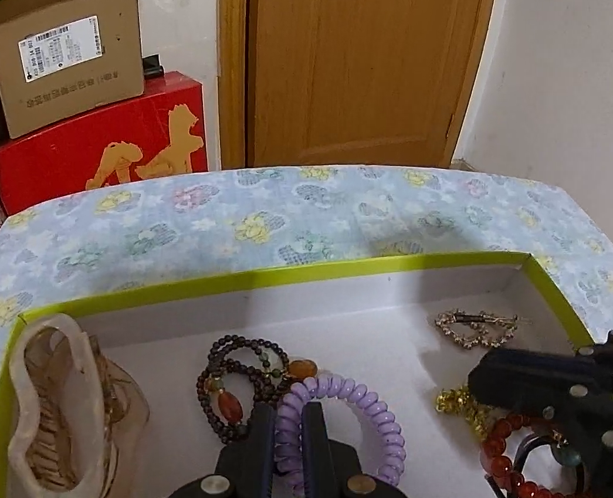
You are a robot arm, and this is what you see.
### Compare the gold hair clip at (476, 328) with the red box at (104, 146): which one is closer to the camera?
the gold hair clip

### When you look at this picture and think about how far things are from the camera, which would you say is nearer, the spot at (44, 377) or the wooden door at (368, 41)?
the spot at (44, 377)

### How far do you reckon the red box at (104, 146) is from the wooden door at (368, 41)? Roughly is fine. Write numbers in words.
sixty-eight centimetres

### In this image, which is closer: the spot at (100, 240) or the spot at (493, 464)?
the spot at (493, 464)

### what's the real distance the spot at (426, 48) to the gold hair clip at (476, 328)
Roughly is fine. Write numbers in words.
one hundred four centimetres

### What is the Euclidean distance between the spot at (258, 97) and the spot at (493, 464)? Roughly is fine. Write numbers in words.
eighty-two centimetres

